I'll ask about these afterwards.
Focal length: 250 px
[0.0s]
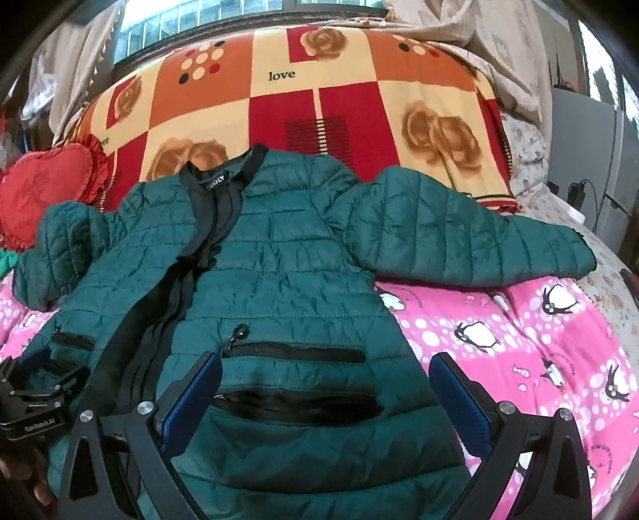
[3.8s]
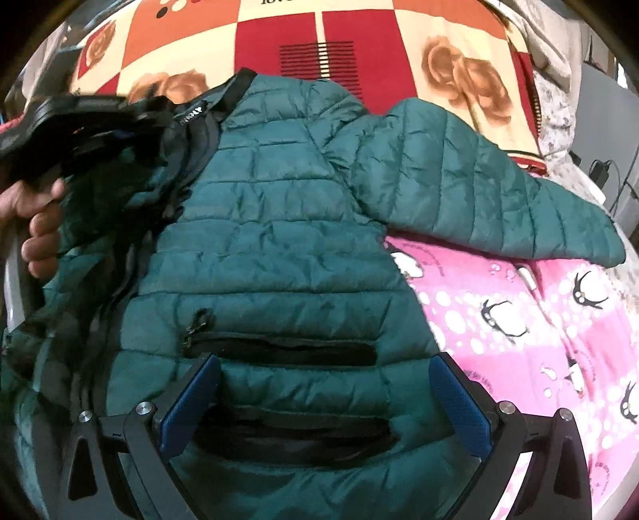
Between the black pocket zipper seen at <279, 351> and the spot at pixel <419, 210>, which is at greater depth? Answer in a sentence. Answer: The spot at pixel <419, 210> is further away.
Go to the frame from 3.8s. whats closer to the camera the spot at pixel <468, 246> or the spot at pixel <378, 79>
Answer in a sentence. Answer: The closer one is the spot at pixel <468, 246>.
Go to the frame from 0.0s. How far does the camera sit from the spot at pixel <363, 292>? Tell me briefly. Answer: 25.9 centimetres, roughly.
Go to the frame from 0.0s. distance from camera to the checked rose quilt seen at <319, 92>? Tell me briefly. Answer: About 37.6 centimetres.
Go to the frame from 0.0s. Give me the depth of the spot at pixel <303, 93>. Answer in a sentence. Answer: The camera is 37.7 centimetres from the spot at pixel <303, 93>.
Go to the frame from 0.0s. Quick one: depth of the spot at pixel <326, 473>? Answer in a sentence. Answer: It's roughly 10.2 centimetres from the lens.
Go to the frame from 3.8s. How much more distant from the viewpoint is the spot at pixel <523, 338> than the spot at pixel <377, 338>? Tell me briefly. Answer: Around 2.4 centimetres, I think.
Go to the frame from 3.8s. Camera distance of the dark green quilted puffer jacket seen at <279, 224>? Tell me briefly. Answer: 20.6 centimetres from the camera.
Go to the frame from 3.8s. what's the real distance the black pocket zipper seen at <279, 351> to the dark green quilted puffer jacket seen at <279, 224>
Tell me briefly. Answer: Best guess: 12.0 centimetres.
